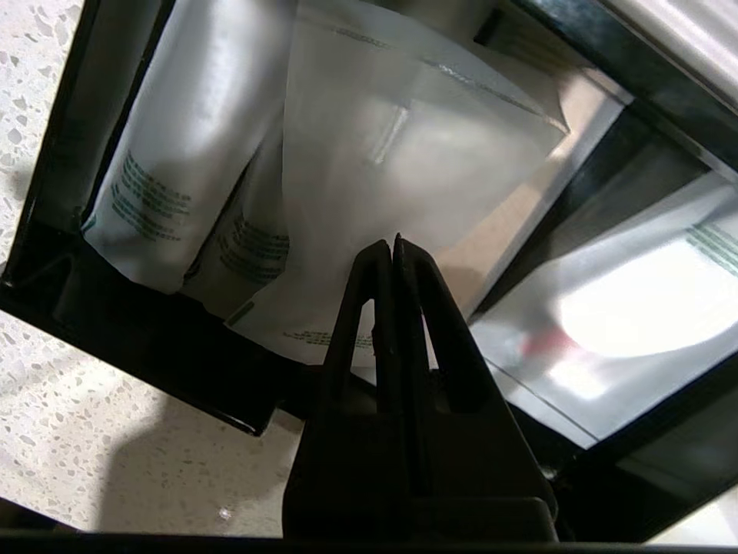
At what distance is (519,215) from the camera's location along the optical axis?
14.3 centimetres

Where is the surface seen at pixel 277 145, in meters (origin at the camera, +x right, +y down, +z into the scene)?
(-0.024, -0.034, 0.130)

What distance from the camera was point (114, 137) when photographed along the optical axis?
0.135 metres

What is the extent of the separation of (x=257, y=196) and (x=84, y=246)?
0.188 ft

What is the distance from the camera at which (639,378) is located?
0.164 meters

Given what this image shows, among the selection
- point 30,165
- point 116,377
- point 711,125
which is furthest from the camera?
point 116,377

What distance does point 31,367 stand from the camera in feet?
0.645

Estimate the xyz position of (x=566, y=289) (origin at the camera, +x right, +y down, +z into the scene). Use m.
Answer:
(0.059, 0.004, 0.152)

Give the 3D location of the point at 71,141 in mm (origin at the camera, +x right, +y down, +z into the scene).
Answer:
(-70, -32, 115)

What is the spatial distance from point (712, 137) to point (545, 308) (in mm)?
77

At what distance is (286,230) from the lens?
137 mm

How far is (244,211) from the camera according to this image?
13.6 centimetres

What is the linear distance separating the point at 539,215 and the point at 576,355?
4.9 centimetres

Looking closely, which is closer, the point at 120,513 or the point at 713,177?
the point at 713,177

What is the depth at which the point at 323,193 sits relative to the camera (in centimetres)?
12.5

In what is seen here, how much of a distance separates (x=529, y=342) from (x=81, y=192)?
143mm

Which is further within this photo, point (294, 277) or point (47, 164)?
point (294, 277)

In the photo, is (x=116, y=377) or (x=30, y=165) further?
(x=116, y=377)

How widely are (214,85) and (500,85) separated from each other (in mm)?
68

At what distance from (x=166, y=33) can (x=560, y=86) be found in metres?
0.099

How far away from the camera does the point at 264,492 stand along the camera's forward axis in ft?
0.739

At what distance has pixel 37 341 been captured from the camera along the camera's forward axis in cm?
19.1

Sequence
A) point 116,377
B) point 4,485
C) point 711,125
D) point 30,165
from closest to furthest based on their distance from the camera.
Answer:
point 711,125 < point 30,165 < point 116,377 < point 4,485
